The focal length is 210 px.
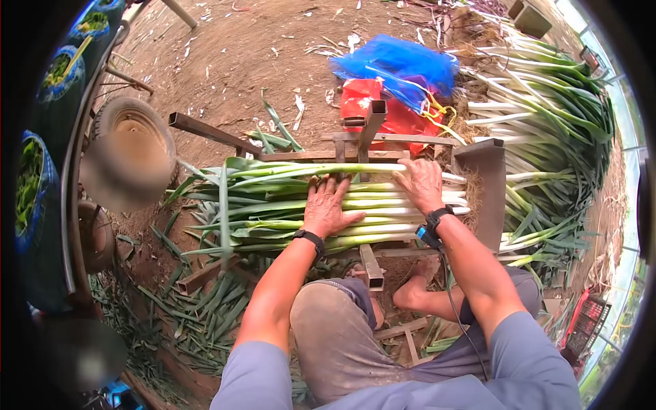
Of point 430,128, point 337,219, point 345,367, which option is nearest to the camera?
point 345,367

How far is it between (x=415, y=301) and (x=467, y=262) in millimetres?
306

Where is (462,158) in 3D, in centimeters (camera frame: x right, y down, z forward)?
(36.2, -15.1, 50.4)

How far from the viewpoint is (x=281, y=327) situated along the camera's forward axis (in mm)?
292

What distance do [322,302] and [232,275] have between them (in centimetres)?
57.5

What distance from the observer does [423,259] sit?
0.673 metres

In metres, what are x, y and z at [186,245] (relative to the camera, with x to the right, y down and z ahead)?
(-0.671, 0.153, 0.765)

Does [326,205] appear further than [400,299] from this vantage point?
No

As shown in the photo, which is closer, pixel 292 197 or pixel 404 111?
pixel 292 197

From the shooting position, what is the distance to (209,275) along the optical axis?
0.381m

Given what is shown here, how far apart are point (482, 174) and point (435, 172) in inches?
5.43

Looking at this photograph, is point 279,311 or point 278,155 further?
point 278,155

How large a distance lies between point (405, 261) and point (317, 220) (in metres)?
0.403

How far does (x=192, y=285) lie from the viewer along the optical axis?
0.325 metres

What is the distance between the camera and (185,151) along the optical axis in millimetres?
750

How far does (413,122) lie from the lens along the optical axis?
650 millimetres

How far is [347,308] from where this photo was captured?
31.1 cm

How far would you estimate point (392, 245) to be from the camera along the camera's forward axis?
2.307 ft

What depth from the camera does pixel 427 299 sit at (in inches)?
20.44

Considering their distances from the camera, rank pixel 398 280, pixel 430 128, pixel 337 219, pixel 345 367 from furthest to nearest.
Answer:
pixel 398 280
pixel 430 128
pixel 337 219
pixel 345 367

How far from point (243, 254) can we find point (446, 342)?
0.887 m

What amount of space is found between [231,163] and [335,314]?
47.2 centimetres

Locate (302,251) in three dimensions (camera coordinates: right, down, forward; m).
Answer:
(-0.064, 0.080, 0.412)
